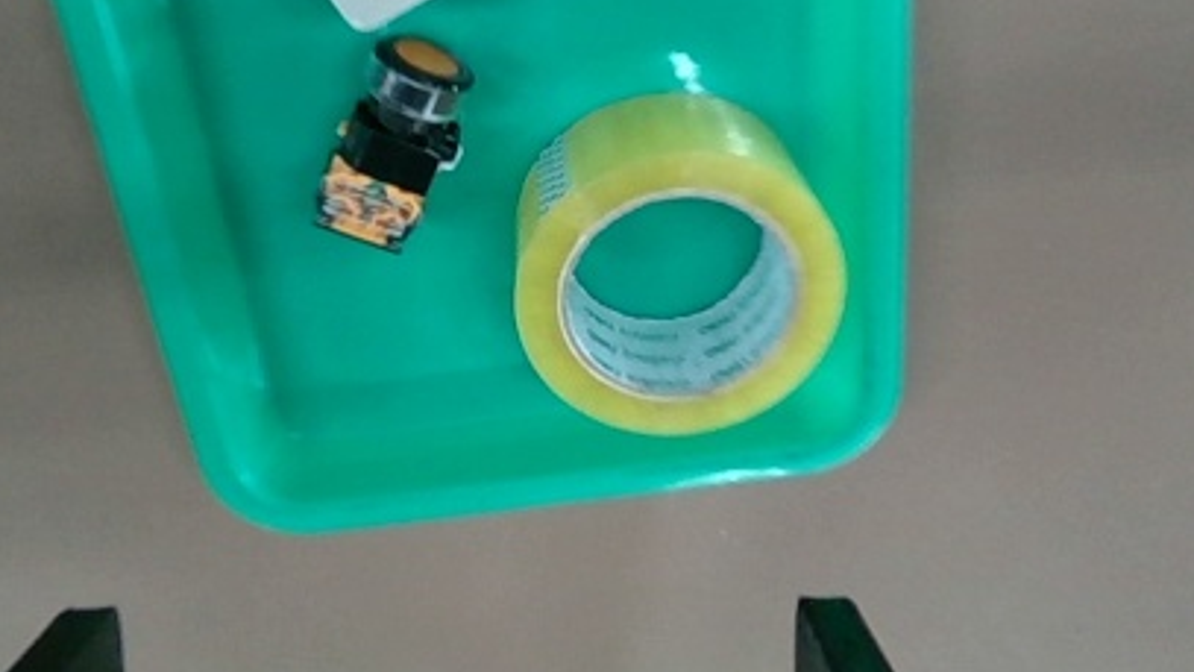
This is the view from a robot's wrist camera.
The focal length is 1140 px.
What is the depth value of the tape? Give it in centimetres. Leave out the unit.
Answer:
40.4
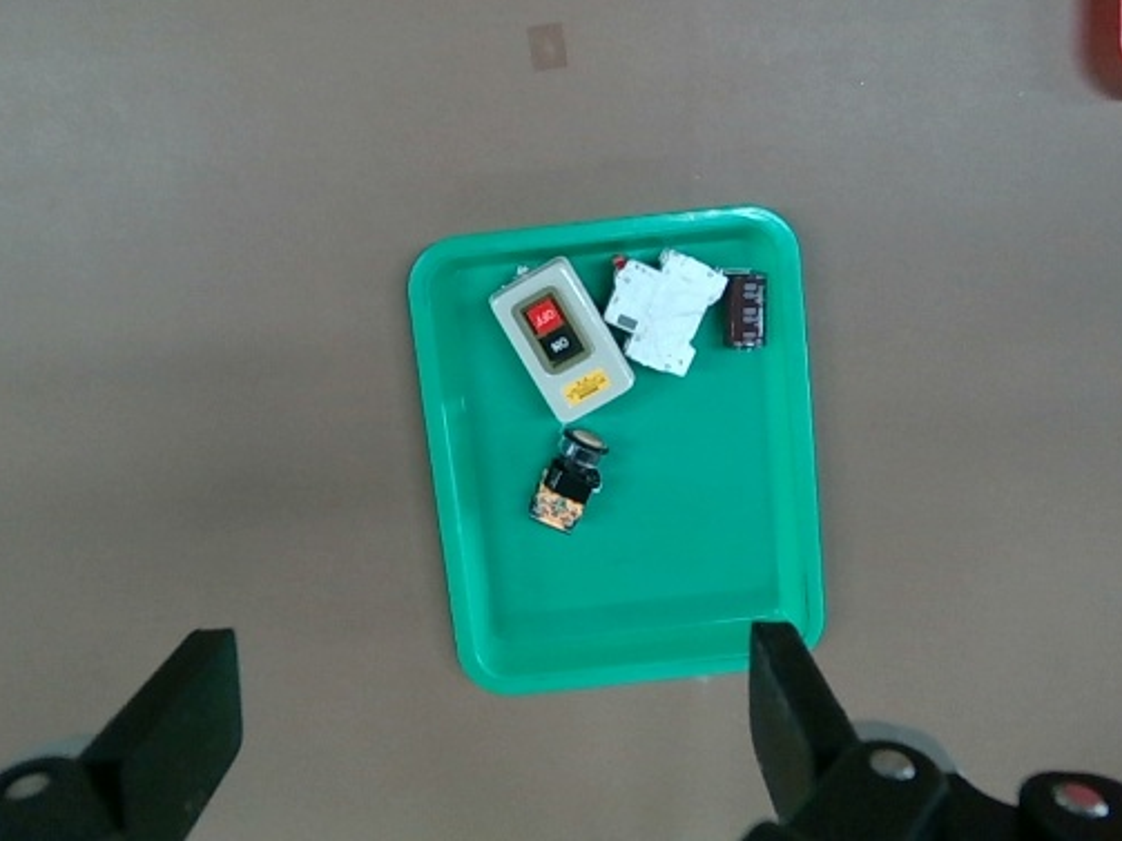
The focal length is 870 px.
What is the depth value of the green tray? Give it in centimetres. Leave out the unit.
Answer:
63.2
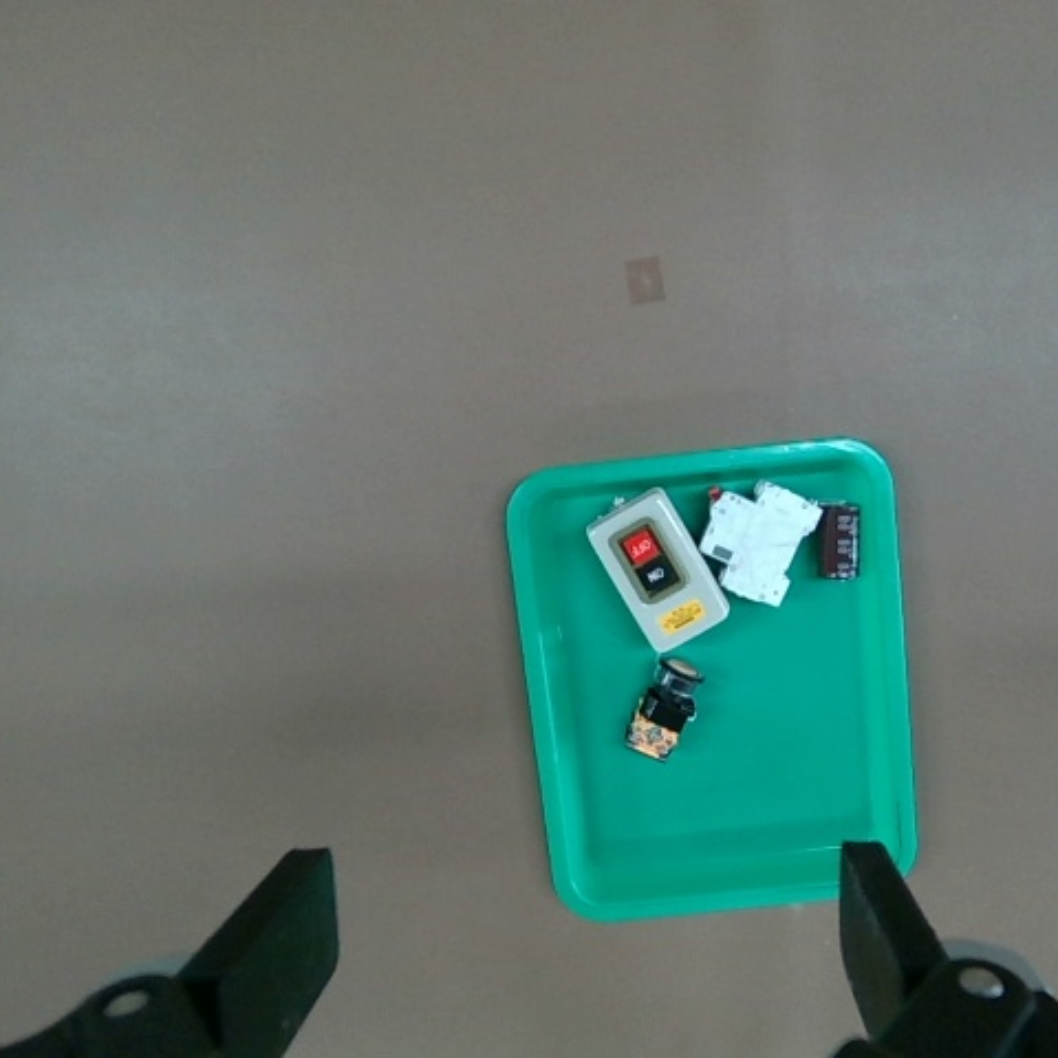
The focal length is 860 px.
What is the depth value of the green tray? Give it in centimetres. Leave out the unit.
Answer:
63.0
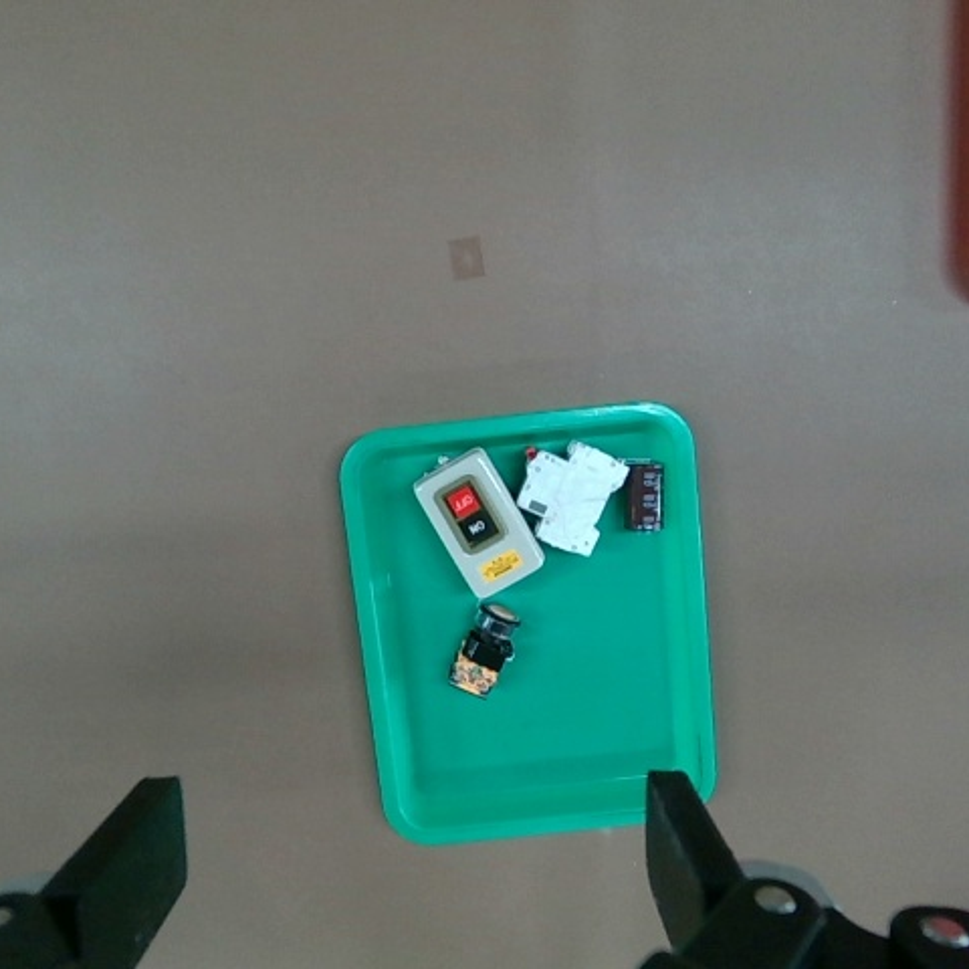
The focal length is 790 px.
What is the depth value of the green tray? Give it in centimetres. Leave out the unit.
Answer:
63.0
